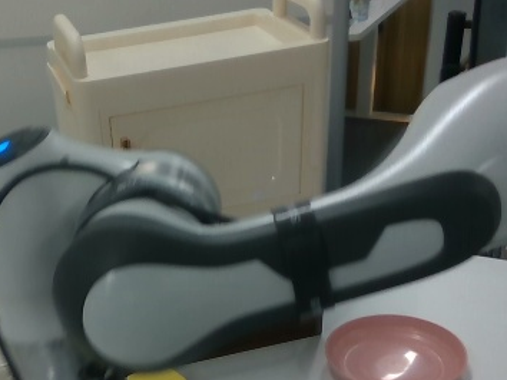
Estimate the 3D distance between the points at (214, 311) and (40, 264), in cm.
14.1
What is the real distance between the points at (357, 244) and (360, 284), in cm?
2.7
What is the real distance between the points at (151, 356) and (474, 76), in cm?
26.0
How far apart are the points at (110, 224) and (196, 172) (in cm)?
11.2
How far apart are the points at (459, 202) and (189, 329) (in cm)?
16.5
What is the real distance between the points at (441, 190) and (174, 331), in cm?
16.8
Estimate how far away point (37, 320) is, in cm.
61.3
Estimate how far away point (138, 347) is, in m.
0.509
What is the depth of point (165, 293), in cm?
49.3
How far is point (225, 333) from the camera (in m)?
0.519
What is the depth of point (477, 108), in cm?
50.6
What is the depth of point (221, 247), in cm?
49.4
